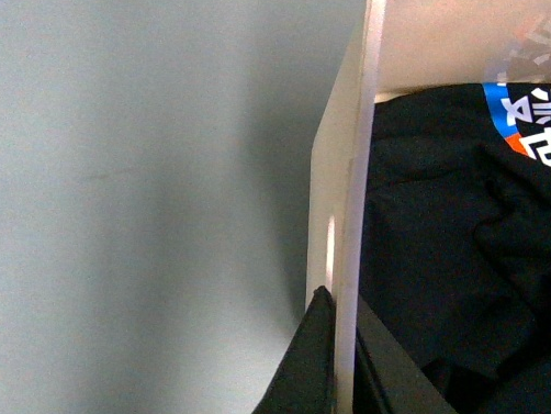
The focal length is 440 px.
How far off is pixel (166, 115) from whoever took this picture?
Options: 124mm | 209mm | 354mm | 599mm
354mm
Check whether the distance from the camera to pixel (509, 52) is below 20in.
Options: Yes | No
Yes
